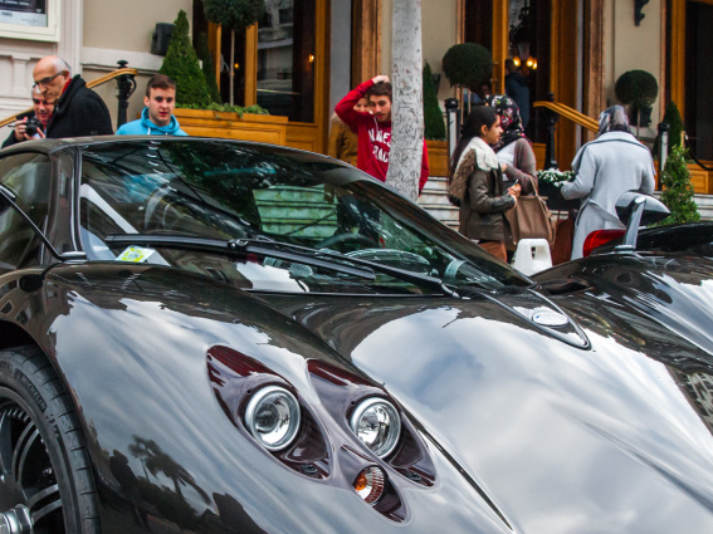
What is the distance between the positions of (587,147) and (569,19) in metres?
7.99

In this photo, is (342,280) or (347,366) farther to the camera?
(342,280)

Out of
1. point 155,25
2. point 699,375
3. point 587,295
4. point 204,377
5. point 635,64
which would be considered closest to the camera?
point 204,377

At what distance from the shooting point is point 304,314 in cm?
246

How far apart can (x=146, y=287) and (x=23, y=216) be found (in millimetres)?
707

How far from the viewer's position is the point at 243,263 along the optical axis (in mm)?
2736

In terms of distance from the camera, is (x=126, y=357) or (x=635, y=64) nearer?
(x=126, y=357)

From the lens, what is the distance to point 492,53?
1425 centimetres

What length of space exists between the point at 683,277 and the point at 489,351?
43.6 inches

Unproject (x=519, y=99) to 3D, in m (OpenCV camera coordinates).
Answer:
(1.76, -1.81, 13.61)

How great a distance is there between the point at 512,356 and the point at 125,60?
8.36 m

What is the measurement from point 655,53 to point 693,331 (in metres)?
13.3

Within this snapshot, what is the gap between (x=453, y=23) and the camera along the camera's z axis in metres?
13.7

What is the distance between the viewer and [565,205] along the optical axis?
12490 mm

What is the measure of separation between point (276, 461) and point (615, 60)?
14.0 metres

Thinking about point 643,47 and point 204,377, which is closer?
point 204,377

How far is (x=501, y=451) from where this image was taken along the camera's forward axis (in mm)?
2154

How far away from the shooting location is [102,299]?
2.27 meters

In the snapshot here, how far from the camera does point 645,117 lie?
15.2m

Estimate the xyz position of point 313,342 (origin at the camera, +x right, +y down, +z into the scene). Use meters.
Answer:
(-0.08, 0.14, 2.26)

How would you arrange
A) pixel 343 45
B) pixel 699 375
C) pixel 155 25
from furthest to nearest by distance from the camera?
pixel 343 45 > pixel 155 25 > pixel 699 375

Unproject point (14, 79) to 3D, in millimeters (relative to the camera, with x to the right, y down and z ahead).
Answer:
(-2725, -1492, 9770)

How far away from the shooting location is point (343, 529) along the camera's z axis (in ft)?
6.07
